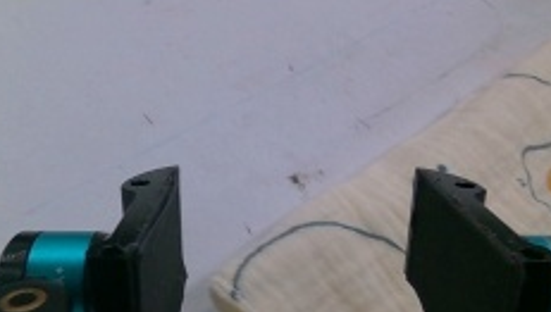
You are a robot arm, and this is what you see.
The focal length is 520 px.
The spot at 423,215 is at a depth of 10.0 centimetres.
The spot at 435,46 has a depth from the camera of 24.8 centimetres.
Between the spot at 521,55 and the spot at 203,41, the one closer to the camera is the spot at 203,41.
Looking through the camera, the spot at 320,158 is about 19.0 centimetres away.
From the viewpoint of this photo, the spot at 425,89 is 22.7 centimetres away.
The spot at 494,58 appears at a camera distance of 25.1 centimetres.
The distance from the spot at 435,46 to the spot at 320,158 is 9.7 centimetres.
